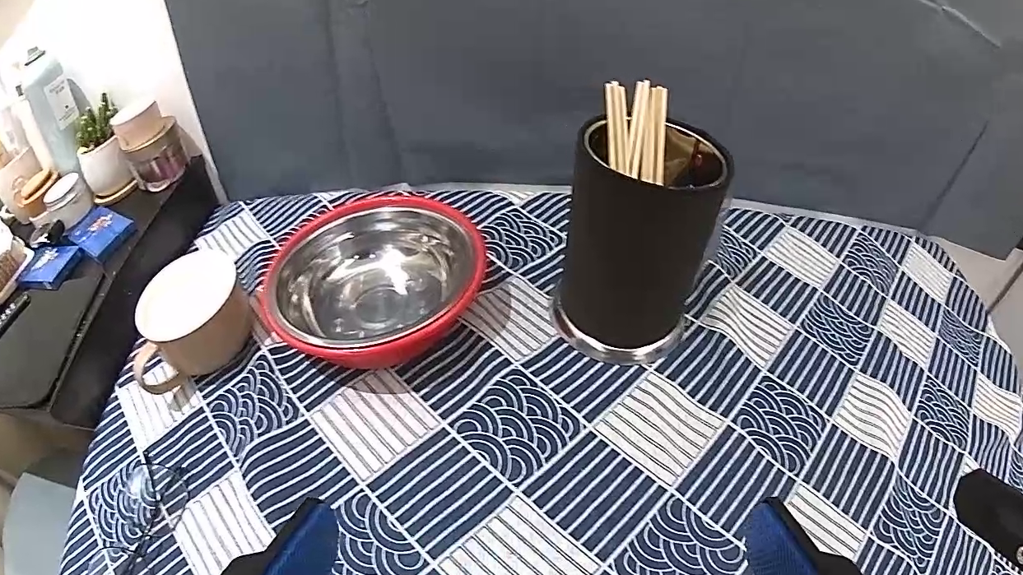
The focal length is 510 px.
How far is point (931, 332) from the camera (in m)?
0.45
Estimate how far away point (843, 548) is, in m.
0.31
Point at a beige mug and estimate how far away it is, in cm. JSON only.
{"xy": [191, 310], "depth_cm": 32.7}
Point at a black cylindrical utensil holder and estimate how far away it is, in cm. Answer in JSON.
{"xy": [639, 252], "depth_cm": 32.2}
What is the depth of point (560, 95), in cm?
44.5
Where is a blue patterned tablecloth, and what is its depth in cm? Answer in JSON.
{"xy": [541, 442], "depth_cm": 35.3}
